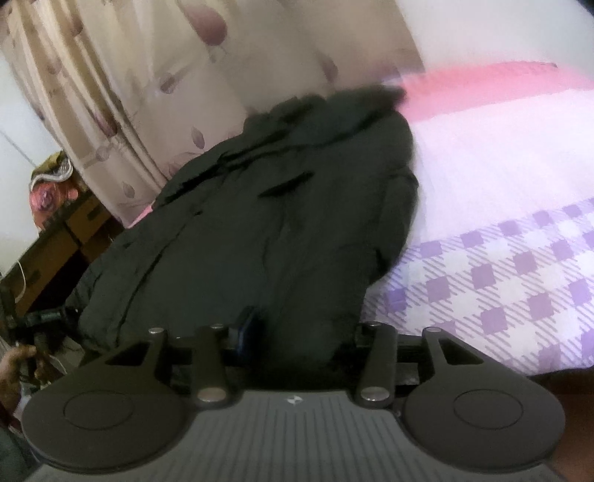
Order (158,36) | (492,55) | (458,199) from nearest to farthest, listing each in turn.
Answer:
(458,199), (492,55), (158,36)

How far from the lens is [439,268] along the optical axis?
13.9 centimetres

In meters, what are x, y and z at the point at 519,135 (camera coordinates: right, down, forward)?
(0.218, -0.117, 0.187)

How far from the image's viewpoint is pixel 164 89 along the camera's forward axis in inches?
27.94

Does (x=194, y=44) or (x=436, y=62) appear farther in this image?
(x=194, y=44)

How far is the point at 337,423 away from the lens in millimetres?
49

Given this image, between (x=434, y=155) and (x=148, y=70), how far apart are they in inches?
35.30

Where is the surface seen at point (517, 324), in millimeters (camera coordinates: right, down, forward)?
(100, 32, 93)

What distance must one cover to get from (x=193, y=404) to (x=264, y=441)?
0.02m

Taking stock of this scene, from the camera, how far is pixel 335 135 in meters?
0.32

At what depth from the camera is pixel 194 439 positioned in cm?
4.3

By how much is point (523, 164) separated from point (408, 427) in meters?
0.22

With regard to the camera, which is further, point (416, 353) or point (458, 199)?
point (458, 199)

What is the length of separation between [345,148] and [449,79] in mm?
351

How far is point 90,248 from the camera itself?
1003mm

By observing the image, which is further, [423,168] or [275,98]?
[275,98]

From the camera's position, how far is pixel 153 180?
0.92 metres

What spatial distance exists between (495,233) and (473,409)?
12.6 cm

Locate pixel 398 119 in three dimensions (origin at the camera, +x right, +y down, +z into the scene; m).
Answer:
(0.122, -0.162, 0.290)

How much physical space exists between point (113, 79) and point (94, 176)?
499 mm

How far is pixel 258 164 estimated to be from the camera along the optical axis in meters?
0.38

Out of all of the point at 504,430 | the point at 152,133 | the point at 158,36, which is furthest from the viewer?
the point at 152,133

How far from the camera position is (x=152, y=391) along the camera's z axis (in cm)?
5.3
